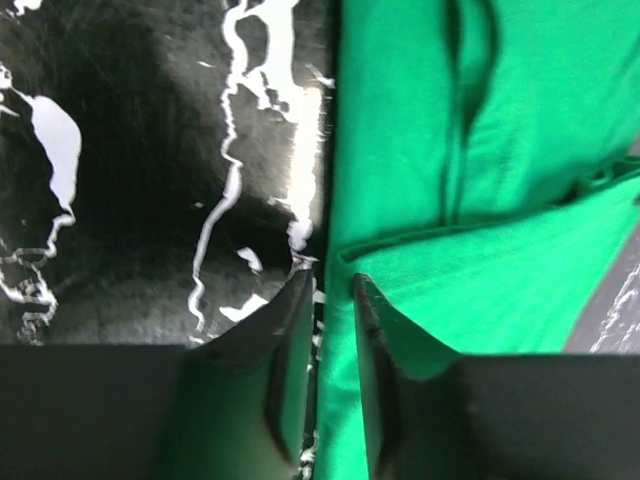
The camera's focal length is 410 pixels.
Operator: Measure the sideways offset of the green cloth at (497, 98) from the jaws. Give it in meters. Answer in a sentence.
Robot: The side offset from the fingertips to the green cloth at (497, 98) works out to 0.063 m right.
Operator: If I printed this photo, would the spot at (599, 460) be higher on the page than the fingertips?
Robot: Nope.
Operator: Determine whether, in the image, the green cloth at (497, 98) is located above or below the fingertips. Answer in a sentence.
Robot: The green cloth at (497, 98) appears above the fingertips in the image.
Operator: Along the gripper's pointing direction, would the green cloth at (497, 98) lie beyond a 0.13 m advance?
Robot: Nope.
